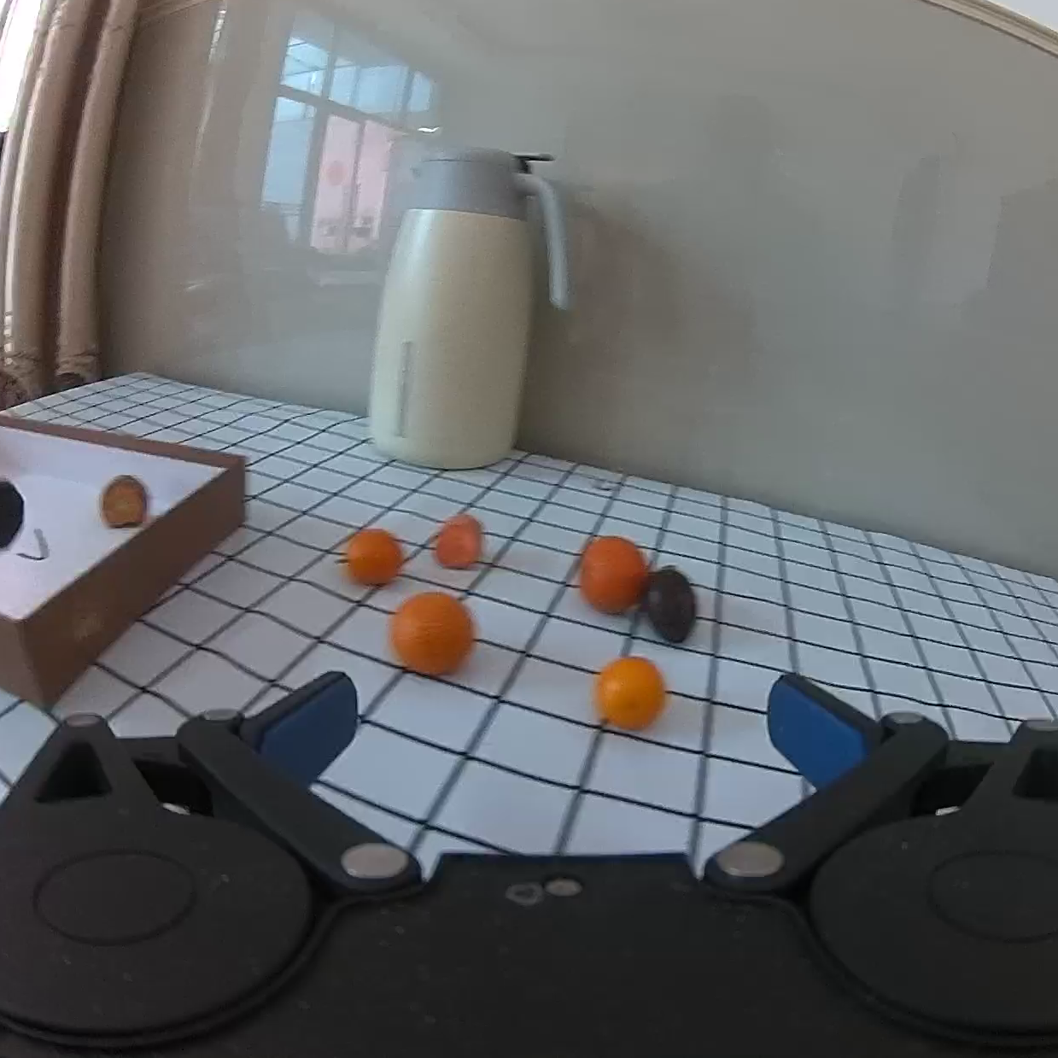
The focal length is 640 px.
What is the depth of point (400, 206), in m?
0.589
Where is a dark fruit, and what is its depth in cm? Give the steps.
Position in the image: (667, 601)
Opposite edges: (669, 567), (669, 640)
Span in the image = 640 - 567 = 73 px
Actual span ≈ 4.1 cm
Depth = focal length · actual span / span in the image = 640 · 4.1 / 73 = 35.9 cm
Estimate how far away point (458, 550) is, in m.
0.385
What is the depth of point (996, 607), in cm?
45.5
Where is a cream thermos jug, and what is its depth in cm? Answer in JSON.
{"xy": [449, 362], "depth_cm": 50.6}
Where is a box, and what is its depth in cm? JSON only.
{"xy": [41, 635], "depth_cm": 19.8}
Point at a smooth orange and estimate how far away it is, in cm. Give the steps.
Position in the image: (430, 628)
Opposite edges: (402, 663), (461, 604)
Span in the image = √((461 - 402)² + (663 - 604)²) = 83 px
Actual span ≈ 3.9 cm
Depth = focal length · actual span / span in the image = 640 · 3.9 / 83 = 30.1 cm
